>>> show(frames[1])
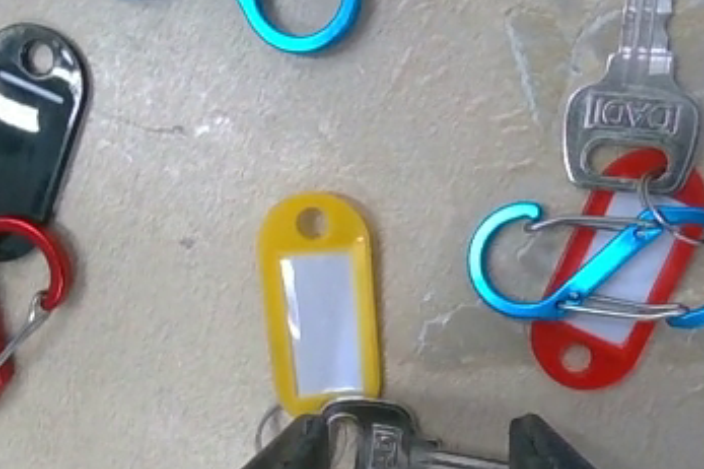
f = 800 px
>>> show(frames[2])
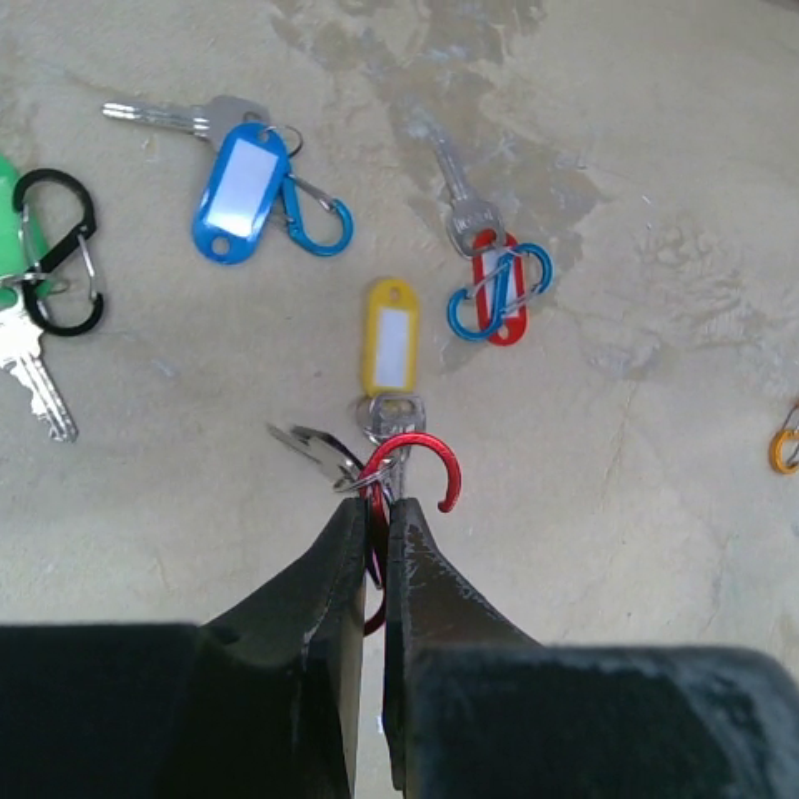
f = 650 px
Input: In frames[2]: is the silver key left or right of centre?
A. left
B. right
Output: A
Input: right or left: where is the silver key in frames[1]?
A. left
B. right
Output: B
